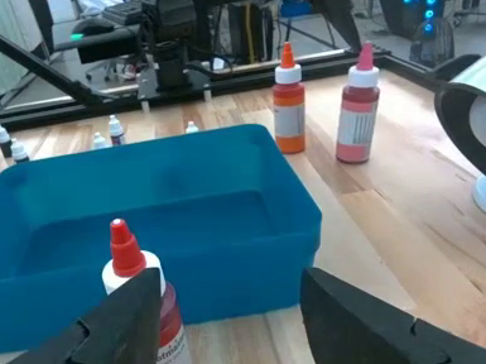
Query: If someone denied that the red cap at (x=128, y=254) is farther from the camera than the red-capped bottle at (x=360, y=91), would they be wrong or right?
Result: right
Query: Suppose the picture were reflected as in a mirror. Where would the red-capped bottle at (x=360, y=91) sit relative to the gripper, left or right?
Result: left
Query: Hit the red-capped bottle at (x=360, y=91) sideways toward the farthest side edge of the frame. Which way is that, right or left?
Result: left
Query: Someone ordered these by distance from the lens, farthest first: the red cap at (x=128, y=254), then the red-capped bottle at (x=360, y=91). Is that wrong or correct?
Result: wrong
